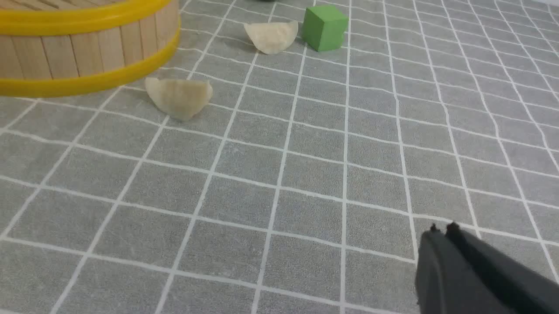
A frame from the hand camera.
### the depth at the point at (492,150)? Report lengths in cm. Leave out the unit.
35.8

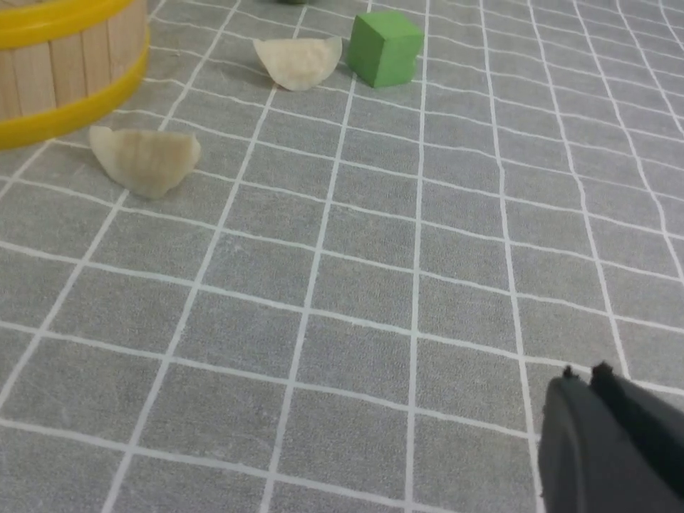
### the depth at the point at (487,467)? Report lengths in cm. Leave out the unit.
24.0

